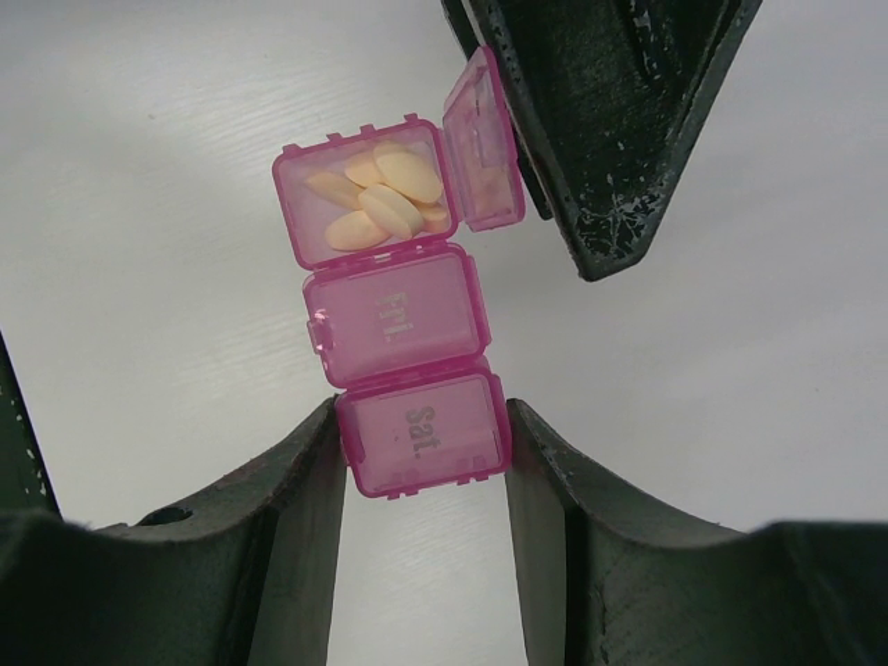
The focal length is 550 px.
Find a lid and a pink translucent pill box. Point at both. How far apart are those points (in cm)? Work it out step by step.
Lid: pixel (418, 436), depth ~ 12.7 cm
Pink translucent pill box: pixel (398, 333), depth ~ 12.3 cm
Gap across the image ~ 2.4 cm
Depth gap = 12.7 - 12.3 = 0.4 cm
Distance = sqrt(gap across the image**2 + depth gap**2) = sqrt(2.4**2 + 0.4**2) = 2.4 cm
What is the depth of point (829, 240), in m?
0.350
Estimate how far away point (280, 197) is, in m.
0.121
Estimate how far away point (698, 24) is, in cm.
8.8
